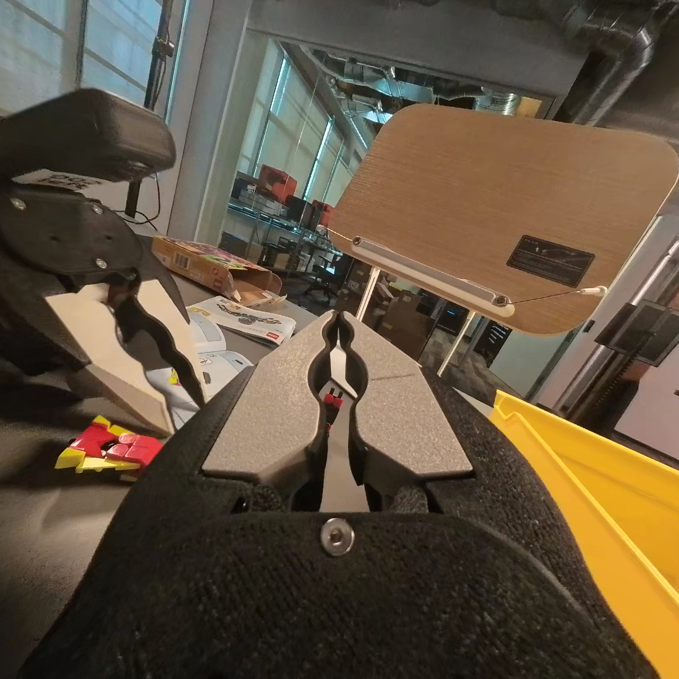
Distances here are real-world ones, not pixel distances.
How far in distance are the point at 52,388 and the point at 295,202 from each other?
4689 mm

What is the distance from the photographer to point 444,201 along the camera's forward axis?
363 mm

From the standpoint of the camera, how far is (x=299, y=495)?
0.187 metres

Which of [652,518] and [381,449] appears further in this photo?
[652,518]

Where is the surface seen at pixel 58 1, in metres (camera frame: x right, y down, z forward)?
(-1.953, -2.349, 1.978)

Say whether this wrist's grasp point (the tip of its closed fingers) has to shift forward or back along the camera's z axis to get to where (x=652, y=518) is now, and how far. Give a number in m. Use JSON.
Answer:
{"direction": "forward", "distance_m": 0.062}

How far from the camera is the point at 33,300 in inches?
5.72

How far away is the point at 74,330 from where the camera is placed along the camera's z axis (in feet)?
0.510

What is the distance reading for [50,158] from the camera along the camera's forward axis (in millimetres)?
134

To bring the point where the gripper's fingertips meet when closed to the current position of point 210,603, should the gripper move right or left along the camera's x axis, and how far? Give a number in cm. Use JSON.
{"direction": "left", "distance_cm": 1.9}

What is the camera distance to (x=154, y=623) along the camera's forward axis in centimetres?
4.1

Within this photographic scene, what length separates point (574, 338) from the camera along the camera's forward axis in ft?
10.975

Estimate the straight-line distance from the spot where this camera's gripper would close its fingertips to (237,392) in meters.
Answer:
0.079

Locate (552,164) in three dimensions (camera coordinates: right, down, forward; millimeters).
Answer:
(242, -199, 324)

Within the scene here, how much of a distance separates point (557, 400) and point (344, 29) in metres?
4.469

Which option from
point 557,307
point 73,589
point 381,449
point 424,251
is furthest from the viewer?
point 424,251

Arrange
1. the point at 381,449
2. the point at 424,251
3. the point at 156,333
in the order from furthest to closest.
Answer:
the point at 424,251
the point at 156,333
the point at 381,449

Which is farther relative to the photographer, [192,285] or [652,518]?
[192,285]

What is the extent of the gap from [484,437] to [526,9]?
10.762ft

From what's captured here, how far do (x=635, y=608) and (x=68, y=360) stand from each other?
10.23 inches

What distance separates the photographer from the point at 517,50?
210.4 centimetres

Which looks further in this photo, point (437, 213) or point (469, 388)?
point (469, 388)

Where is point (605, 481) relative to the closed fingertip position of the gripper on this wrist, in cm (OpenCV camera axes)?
(20.3, 12.1, 6.3)

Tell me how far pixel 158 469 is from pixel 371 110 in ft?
16.879

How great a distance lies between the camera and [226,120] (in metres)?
3.065

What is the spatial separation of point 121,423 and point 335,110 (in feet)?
20.225

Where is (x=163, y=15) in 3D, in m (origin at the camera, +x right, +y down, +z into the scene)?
(-0.421, -0.777, 0.682)
